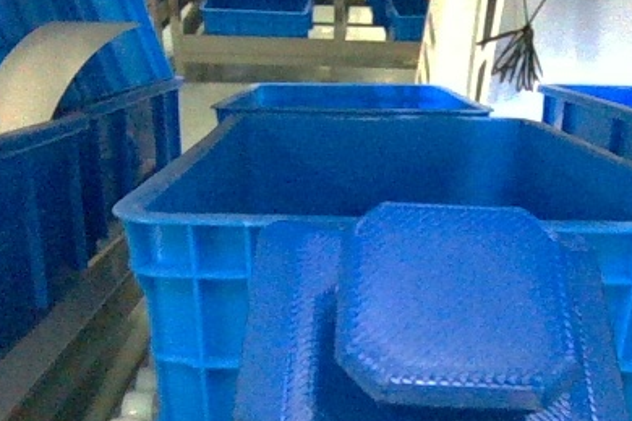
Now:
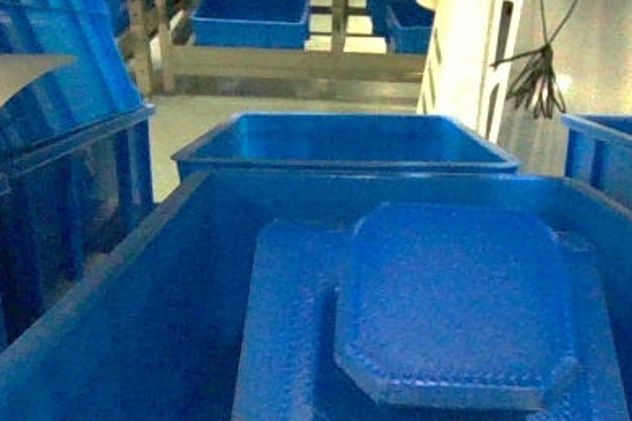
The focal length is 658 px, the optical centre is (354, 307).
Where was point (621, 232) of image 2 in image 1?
[563, 148]
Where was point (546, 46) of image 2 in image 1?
[527, 25]
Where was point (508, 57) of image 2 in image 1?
[493, 36]
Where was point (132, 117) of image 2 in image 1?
[166, 84]
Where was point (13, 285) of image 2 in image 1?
[87, 207]
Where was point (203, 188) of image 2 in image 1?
[238, 126]
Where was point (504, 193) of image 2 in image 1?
[480, 129]
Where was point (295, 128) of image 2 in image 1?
[306, 96]
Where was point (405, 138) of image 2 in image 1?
[401, 102]
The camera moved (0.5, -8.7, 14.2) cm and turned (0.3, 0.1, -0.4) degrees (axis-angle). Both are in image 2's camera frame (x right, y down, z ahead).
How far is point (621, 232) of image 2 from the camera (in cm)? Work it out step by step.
Same point in image 1: (563, 148)
Lens distortion: small
With the camera's turn undone = (563, 148) rotated by (-0.3, -0.1, 0.4) degrees = (563, 153)
Parallax in y = 153 - 232 = -79 px
Pixels from centre = 153 - 307 = -154 px
Depth = (focal length * move down - pixels from centre * move ahead) / parallax = (658 * (-8.7) - (-154) * 14.2) / (-79) = (-5724.6 - (-2186.8)) / (-79) = -3537.8 / (-79) = 44.8 cm
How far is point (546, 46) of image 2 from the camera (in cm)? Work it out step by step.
Same point in image 1: (527, 25)
Lens distortion: small
With the camera's turn undone = (527, 25) rotated by (-0.3, -0.1, 0.4) degrees = (527, 30)
Parallax in x = 527 - 546 = -19 px
Pixels from centre = 527 - 354 = 173 px
Depth = (focal length * move right - pixels from centre * move ahead) / parallax = (658 * 0.5 - 173 * 14.2) / (-19) = (329 - 2456.6) / (-19) = -2127.6 / (-19) = 112.0 cm
